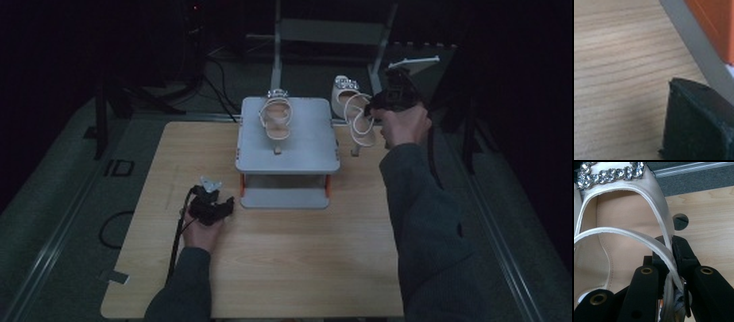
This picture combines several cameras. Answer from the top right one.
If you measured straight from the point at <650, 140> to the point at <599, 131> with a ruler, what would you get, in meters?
Close to 0.016 meters.
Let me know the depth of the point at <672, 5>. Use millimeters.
The depth is 139 millimeters.
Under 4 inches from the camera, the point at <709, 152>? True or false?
True
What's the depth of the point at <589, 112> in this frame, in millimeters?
That's 112 millimeters.
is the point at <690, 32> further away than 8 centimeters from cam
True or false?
True
